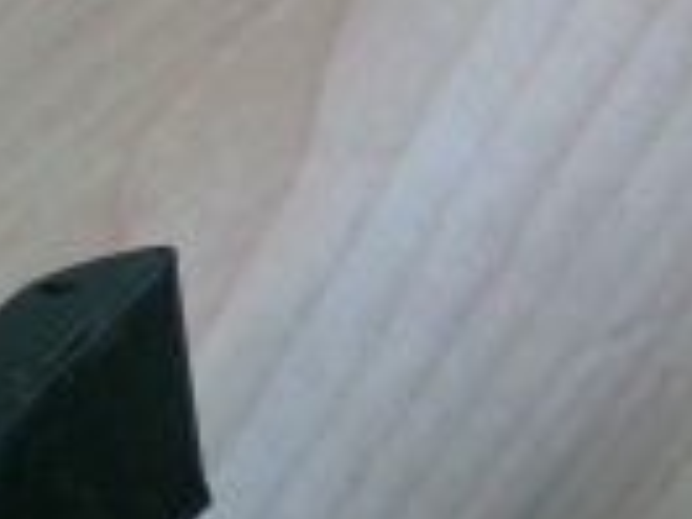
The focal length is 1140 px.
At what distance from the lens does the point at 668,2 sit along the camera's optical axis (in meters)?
0.151

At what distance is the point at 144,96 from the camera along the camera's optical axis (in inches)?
6.64

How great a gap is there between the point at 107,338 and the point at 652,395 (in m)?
0.067

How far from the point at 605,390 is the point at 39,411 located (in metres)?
0.073

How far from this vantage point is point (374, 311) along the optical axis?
14.5 centimetres

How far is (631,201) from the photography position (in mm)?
141

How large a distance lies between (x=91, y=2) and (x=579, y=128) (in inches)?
2.99

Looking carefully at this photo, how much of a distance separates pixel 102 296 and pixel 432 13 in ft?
0.268

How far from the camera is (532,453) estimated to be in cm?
13.2

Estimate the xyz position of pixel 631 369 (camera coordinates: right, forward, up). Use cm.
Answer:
(3.4, 13.2, -1.3)

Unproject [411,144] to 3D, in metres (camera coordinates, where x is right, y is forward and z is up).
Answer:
(0.009, 0.153, 0.015)

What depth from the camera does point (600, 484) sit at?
12.8 centimetres

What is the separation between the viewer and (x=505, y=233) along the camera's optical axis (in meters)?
0.144

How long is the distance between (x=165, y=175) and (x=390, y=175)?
0.103 ft

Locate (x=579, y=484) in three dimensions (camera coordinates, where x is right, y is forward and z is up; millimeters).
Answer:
(27, 129, -26)

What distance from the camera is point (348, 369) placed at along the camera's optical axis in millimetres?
143

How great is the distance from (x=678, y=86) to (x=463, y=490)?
5.9 cm

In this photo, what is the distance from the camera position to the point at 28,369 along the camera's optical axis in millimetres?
83
